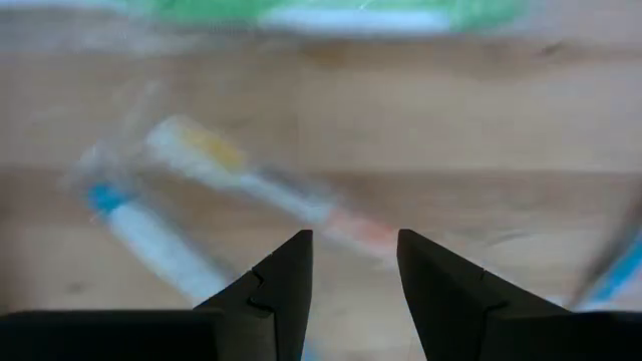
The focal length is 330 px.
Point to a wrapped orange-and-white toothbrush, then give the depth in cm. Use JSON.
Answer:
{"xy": [267, 188], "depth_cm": 12.8}

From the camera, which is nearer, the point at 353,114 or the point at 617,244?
the point at 353,114

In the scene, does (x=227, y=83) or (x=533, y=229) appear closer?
(x=227, y=83)

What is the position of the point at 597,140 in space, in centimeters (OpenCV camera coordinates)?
(11.0, -1.7, 12.9)

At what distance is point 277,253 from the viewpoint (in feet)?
0.282

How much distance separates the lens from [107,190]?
12.5 cm

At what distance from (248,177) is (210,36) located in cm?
5.1

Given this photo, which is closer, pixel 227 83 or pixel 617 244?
pixel 227 83

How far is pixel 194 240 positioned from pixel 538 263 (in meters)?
0.157

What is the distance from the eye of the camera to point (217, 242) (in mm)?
138

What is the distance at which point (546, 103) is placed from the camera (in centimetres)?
12.2

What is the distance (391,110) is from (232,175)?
0.065 m

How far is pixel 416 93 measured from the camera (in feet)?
0.388

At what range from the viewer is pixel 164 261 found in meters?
0.138

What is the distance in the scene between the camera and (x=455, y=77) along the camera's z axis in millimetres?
117

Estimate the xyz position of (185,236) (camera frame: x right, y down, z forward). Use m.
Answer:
(-0.058, 0.022, 0.136)

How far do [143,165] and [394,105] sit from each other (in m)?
0.096

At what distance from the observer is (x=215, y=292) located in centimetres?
14.9
